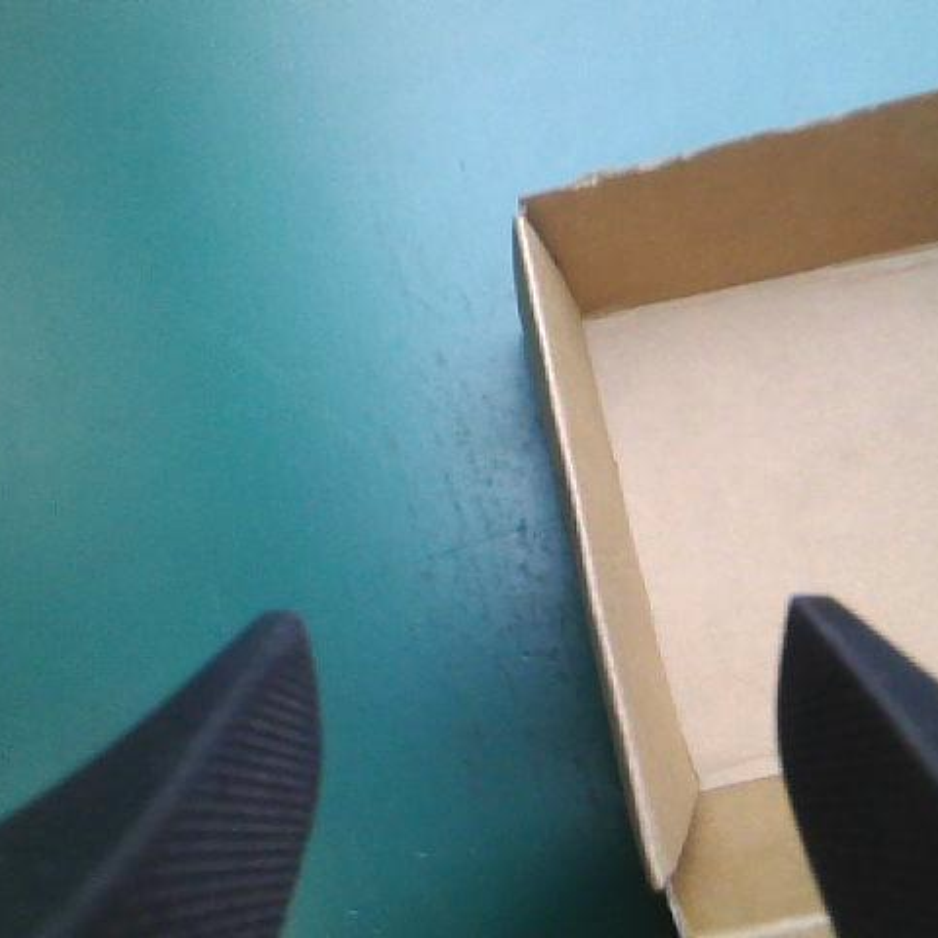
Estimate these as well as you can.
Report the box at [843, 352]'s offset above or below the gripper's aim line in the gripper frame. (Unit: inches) Move 1.3 inches down.
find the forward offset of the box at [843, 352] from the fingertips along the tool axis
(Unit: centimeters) 24.5 centimeters more.
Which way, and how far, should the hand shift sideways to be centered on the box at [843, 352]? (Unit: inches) Should be 4.5 inches right.
